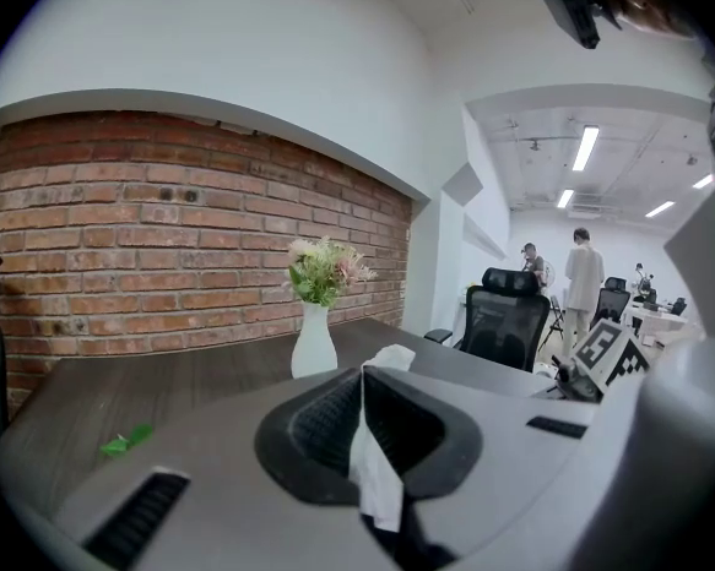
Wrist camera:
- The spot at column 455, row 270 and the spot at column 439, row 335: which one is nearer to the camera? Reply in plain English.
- Out of the spot at column 455, row 270 and the spot at column 439, row 335, closest to the camera is the spot at column 439, row 335.
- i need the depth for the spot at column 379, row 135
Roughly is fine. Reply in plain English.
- Seen from the camera, the spot at column 379, row 135 lies at a depth of 641 millimetres.
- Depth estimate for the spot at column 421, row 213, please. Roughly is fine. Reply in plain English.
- The camera sees the spot at column 421, row 213 at a depth of 1034 millimetres.
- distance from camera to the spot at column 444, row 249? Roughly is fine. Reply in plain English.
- The spot at column 444, row 249 lies at roughly 1024 millimetres from the camera.
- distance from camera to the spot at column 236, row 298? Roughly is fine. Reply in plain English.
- In this image, the depth of the spot at column 236, row 298 is roughly 519 millimetres.
